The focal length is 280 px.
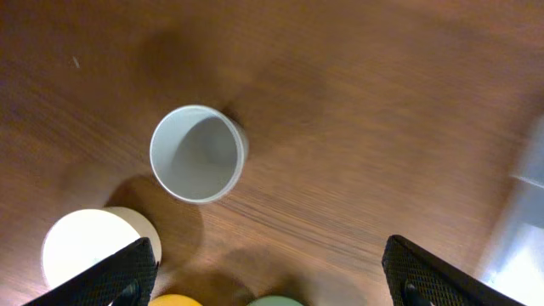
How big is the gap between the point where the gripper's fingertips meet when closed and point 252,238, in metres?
0.226

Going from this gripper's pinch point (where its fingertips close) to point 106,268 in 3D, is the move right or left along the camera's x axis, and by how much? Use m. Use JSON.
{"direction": "left", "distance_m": 0.042}

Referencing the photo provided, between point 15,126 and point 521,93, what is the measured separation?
0.552m

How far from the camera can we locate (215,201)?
12.24 inches

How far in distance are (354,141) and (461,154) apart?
0.109 meters

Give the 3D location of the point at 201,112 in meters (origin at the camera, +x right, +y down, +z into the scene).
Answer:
(-0.059, -0.034, 0.225)

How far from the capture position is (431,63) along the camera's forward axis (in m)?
0.272

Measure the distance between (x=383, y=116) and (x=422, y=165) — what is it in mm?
64

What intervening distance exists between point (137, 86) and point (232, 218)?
181 mm

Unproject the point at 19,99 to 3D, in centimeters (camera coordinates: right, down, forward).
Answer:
(-29.6, -6.3, 32.0)

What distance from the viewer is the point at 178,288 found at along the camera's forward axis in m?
0.328

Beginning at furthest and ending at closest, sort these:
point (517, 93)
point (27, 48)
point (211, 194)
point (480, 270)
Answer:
point (27, 48) > point (480, 270) > point (517, 93) > point (211, 194)

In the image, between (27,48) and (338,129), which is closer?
(338,129)

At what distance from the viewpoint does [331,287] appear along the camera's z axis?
12.17 inches

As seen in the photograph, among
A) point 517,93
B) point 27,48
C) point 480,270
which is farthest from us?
point 27,48

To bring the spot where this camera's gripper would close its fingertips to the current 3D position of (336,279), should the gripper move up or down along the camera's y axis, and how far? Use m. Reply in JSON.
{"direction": "down", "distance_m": 0.107}

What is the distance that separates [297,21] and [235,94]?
98 mm

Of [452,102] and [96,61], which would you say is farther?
[96,61]

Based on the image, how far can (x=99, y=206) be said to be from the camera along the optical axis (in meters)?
0.326

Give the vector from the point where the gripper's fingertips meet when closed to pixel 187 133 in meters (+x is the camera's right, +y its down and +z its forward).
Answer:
(-0.082, -0.054, 0.173)

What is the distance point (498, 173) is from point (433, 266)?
0.920ft

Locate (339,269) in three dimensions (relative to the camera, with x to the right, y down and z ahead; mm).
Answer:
(74, 129, 306)

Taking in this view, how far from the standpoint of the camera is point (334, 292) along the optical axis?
1.016ft

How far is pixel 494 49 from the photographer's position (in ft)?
0.870

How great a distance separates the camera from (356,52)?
278 millimetres

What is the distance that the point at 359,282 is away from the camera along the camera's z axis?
1.002ft
